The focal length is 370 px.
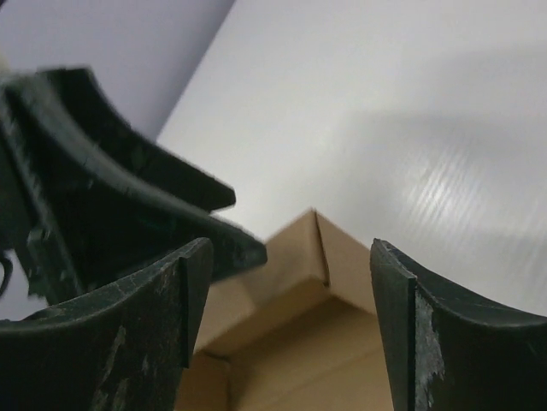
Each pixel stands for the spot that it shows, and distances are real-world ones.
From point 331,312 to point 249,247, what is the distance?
0.133 meters

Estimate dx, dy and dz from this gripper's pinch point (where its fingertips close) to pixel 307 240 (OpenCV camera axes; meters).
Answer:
(0.011, 0.001, 0.052)

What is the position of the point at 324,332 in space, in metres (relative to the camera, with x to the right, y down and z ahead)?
(0.039, 0.096, 0.279)

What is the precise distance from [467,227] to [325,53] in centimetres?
27.0

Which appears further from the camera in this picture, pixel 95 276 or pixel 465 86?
pixel 465 86

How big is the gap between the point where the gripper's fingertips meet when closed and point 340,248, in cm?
7.0

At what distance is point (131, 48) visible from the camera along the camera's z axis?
62.4cm

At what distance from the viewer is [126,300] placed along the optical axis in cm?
8.9

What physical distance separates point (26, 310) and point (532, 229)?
0.721 meters

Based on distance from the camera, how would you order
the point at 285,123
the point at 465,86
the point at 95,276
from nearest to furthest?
1. the point at 95,276
2. the point at 465,86
3. the point at 285,123

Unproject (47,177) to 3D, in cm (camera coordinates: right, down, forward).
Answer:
(-8.2, -1.0, 14.2)

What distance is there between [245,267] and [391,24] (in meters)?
0.310

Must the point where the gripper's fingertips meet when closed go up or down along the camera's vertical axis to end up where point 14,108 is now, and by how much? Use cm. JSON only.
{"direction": "up", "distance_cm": 5.1}

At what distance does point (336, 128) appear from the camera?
35.8 centimetres

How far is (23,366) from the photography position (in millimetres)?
55

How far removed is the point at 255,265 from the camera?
0.184m

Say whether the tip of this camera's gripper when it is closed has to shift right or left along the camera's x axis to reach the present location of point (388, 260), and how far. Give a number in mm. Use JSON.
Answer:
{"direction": "right", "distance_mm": 29}

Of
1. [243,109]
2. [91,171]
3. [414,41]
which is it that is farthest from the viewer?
[243,109]

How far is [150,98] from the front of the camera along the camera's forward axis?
2.180ft

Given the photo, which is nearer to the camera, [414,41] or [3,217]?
[3,217]

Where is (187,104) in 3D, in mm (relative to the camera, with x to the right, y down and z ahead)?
(-139, -164, 619)

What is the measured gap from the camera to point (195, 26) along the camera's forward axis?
2.208 feet

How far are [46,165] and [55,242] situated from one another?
29 millimetres

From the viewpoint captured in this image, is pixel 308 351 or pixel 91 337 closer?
pixel 91 337

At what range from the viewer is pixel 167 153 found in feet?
0.775

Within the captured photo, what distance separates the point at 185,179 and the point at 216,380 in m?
0.179

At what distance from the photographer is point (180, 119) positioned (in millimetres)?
614
